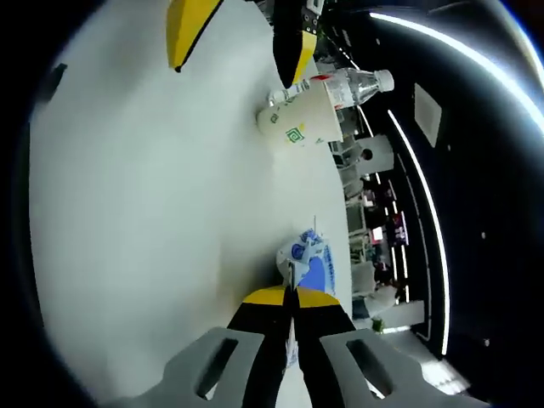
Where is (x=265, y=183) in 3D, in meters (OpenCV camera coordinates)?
(-0.026, -0.025, 0.187)

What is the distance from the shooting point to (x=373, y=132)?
480.0 centimetres

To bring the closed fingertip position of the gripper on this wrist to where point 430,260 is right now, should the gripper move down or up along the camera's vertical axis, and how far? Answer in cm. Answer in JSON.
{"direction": "down", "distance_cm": 131.1}

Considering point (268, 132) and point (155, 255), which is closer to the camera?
point (155, 255)

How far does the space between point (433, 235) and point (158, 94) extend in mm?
5203

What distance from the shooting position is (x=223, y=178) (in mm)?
128

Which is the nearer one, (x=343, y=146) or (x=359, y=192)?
(x=359, y=192)

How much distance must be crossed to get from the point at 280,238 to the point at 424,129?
4.197 m

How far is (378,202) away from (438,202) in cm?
152.2

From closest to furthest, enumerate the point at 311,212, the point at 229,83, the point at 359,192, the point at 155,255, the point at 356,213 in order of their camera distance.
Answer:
the point at 155,255, the point at 229,83, the point at 311,212, the point at 356,213, the point at 359,192

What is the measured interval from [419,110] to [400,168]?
2223 mm

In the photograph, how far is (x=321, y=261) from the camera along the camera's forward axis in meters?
0.257

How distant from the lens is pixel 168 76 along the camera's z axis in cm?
7.9

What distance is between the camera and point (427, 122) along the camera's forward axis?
8.371ft

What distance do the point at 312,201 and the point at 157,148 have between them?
28.9 centimetres

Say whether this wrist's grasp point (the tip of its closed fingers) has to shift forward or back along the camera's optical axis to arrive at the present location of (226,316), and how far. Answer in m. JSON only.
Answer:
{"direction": "back", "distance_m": 0.027}

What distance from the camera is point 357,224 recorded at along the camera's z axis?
7.701 ft

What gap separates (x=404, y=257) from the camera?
160.68 inches

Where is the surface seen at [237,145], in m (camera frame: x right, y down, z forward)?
(-0.048, -0.055, 0.151)

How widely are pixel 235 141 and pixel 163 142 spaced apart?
0.076 m

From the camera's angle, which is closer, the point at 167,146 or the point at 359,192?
the point at 167,146

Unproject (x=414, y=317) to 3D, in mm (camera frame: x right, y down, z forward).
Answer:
(3708, 3328, 3694)

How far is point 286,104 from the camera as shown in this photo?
170 mm

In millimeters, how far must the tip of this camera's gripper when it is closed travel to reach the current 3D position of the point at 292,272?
19

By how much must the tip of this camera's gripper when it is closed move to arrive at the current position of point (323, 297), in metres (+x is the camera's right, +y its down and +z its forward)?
(0.008, -0.003, -0.033)

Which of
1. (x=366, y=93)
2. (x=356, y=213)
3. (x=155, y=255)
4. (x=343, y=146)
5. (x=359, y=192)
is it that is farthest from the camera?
(x=343, y=146)

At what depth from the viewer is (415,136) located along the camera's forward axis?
11.260ft
